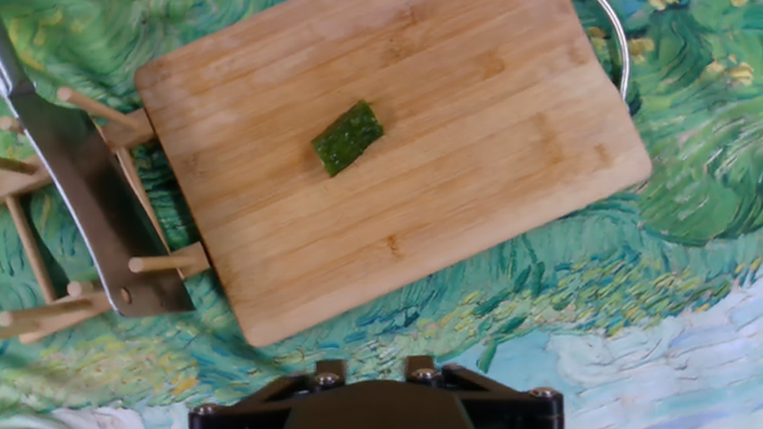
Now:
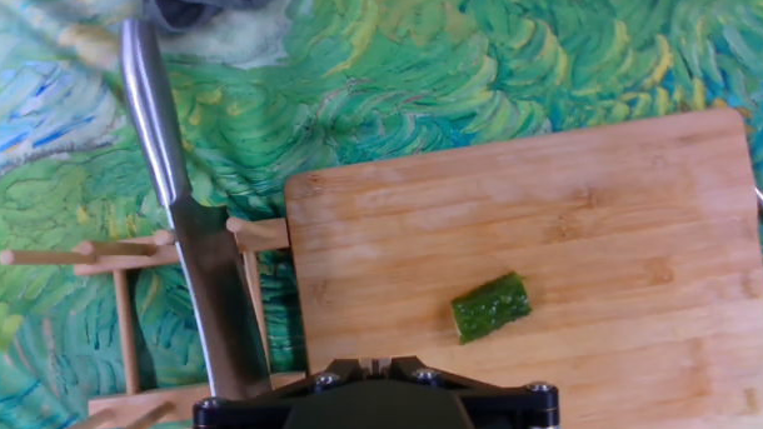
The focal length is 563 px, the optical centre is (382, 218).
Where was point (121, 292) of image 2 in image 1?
[18, 215]
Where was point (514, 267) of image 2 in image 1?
[362, 95]
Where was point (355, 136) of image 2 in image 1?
[192, 19]
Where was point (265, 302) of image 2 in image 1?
[148, 190]
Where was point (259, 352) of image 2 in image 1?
[151, 231]
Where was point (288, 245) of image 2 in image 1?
[152, 131]
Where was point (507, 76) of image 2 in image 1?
out of view
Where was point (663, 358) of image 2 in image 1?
[513, 139]
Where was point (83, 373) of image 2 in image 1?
[5, 299]
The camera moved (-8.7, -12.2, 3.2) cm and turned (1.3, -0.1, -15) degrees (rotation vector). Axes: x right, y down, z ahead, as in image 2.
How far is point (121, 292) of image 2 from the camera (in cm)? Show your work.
In image 1: (18, 215)
Lens distortion: small
With the camera's turn undone = (18, 215) rotated by (-1.3, 0.1, 15) degrees = (31, 134)
Disparity in y = 134 − 292 = -158 px
Pixels from centre = 134 − 218 = -84 px
Depth = (focal length × move down − pixels from centre × move ahead) / disparity = (563 × (-12.2) − (-84) × 3.2) / (-158) = (-6868.6 − (-268.8)) / (-158) = -6599.8 / (-158) = 41.8 cm
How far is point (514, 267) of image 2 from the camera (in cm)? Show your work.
In image 1: (362, 95)
Lens distortion: small
With the camera's turn undone = (362, 95) rotated by (-1.3, 0.1, 15) degrees = (394, 107)
Disparity in y = 107 − 267 = -160 px
Pixels from centre = 107 − 218 = -111 px
Depth = (focal length × move down − pixels from centre × move ahead) / disparity = (563 × (-12.2) − (-111) × 3.2) / (-160) = (-6868.6 − (-355.2)) / (-160) = -6513.4 / (-160) = 40.7 cm
